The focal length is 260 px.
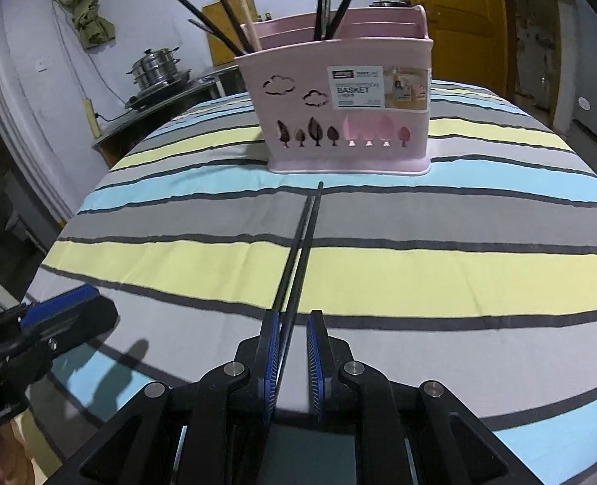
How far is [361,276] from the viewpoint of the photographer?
0.452 ft

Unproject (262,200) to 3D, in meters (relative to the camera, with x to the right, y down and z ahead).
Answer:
(-0.028, -0.033, 0.200)

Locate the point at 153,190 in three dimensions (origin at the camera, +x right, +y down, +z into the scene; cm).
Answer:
(-16.6, -6.2, 26.0)

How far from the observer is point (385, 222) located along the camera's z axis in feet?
0.525

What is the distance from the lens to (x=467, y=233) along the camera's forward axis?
13.9cm

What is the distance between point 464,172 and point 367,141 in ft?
0.285

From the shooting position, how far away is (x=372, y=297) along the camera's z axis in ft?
0.419

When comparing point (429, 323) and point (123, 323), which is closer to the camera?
point (429, 323)

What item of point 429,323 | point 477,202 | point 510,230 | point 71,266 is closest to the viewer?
point 429,323

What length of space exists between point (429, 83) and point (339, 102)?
6.8 centimetres

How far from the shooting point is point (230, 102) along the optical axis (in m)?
0.496

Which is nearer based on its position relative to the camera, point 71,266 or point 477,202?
point 477,202

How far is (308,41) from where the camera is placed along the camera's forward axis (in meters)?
0.166

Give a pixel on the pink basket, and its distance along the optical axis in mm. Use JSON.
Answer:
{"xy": [348, 110], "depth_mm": 170}

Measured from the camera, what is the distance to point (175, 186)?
0.822ft

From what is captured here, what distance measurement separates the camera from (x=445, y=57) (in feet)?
3.526

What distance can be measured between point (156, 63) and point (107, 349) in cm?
139.5
